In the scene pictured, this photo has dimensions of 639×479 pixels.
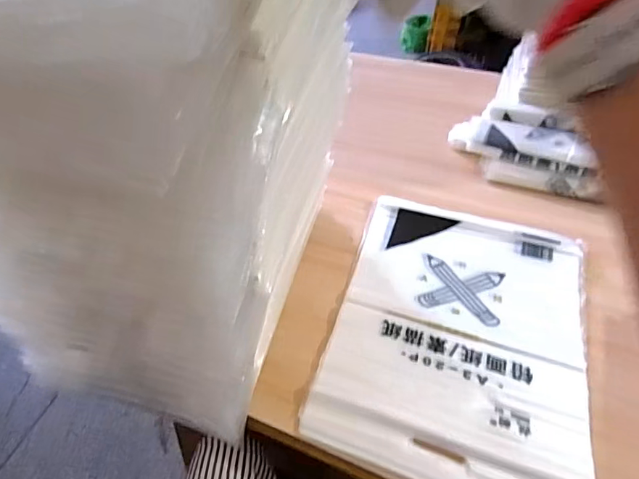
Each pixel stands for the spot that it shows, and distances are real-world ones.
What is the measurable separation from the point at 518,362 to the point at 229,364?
1.511 feet

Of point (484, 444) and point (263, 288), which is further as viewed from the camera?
point (484, 444)

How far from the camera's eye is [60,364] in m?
0.60

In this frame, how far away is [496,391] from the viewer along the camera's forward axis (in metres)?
0.68

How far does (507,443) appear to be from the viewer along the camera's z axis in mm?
638

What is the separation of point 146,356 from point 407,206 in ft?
2.00

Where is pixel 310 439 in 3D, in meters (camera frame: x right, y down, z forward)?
(-0.015, 0.250, 0.618)

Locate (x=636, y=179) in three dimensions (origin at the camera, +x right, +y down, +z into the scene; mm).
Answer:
(113, -23, 190)

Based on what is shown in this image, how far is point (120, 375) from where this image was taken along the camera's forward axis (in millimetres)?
595

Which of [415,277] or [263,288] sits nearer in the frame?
[263,288]

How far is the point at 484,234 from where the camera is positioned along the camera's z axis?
0.90 metres

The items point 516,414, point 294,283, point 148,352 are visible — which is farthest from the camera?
point 294,283

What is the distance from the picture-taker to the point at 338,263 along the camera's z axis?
0.84 metres

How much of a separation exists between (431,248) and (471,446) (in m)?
0.35

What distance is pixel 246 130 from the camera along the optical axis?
0.822 ft

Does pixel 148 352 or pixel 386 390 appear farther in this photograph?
pixel 386 390

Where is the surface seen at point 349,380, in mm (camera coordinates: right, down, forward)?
(37, 191, 674)

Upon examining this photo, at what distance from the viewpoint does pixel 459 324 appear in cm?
76.5

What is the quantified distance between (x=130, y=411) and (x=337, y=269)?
3.346ft

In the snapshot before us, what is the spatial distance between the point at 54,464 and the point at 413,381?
1.25 metres

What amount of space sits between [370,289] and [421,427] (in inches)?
8.98

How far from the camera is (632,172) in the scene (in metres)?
0.19

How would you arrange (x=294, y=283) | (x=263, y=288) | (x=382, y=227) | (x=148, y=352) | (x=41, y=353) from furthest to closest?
(x=382, y=227) > (x=294, y=283) > (x=41, y=353) > (x=148, y=352) > (x=263, y=288)
